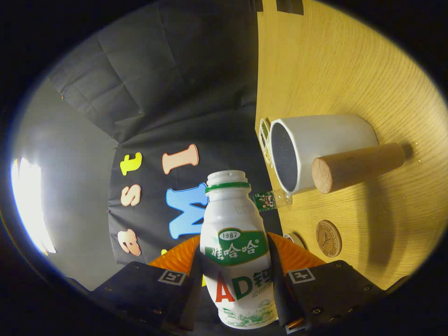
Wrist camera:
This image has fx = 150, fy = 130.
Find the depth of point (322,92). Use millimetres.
about 147 millimetres
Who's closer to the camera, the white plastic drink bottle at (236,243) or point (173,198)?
the white plastic drink bottle at (236,243)
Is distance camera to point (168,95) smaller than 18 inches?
nope
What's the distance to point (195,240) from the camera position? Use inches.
about 4.5 inches
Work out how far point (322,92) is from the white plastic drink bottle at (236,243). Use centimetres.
about 22.0 centimetres
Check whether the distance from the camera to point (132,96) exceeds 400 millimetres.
yep
